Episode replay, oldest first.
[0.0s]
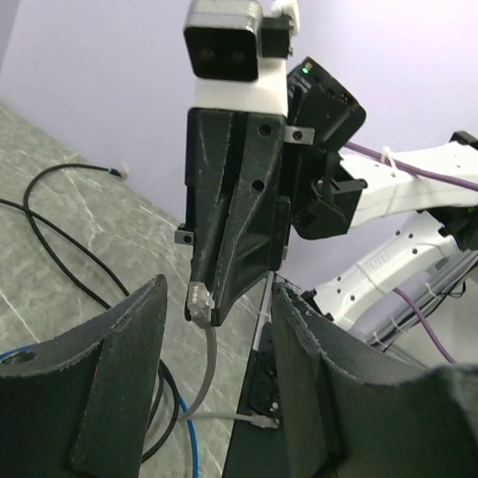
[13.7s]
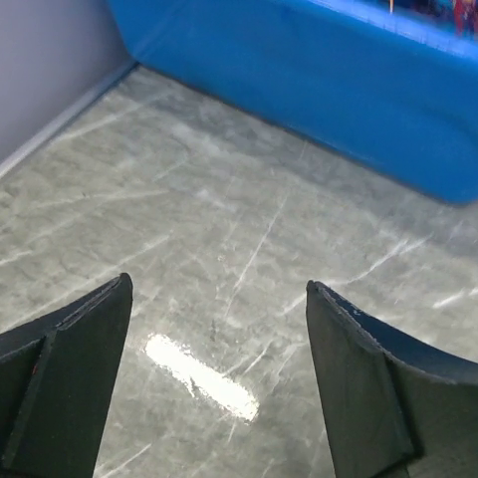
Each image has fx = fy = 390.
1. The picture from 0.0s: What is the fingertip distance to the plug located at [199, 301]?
The separation between the fingertips and the plug located at [199, 301] measures 34 mm.
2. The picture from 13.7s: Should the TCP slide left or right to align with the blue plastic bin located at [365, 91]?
Relative to the gripper, the blue plastic bin located at [365, 91] is on the right.
